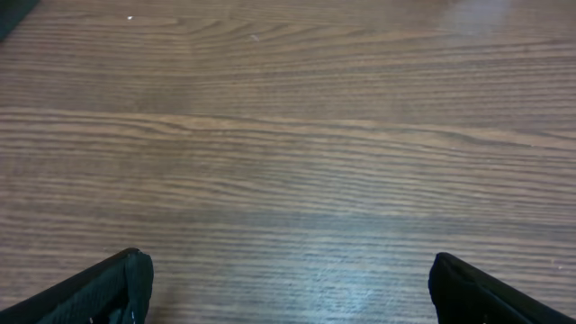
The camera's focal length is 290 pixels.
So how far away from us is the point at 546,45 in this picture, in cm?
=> about 27.4 cm
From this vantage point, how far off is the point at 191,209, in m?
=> about 0.165 m
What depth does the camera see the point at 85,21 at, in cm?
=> about 26.5 cm
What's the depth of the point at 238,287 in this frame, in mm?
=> about 143 mm
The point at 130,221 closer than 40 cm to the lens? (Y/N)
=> Y
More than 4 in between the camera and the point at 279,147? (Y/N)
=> Y
